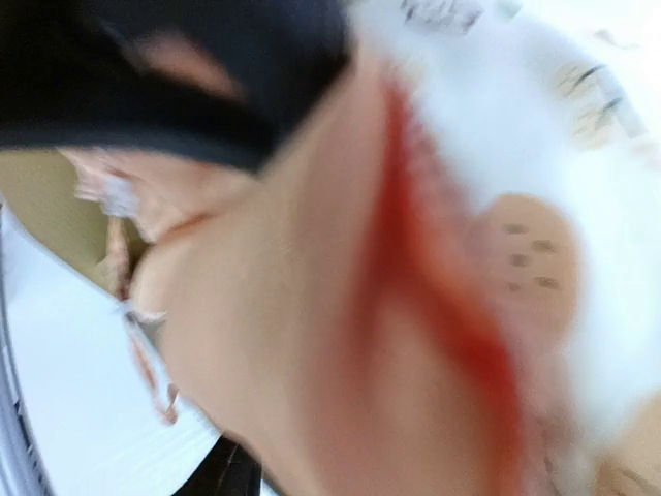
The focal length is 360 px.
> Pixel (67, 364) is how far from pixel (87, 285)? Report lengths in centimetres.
7.1 cm.
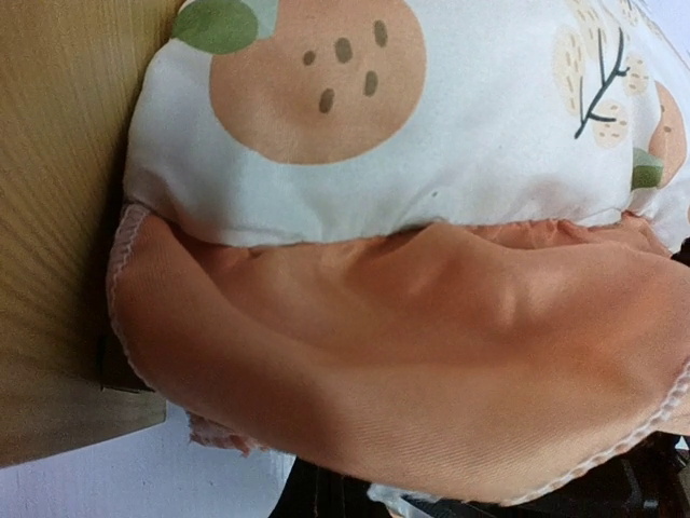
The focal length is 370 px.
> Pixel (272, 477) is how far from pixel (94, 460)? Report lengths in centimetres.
7.7 cm.
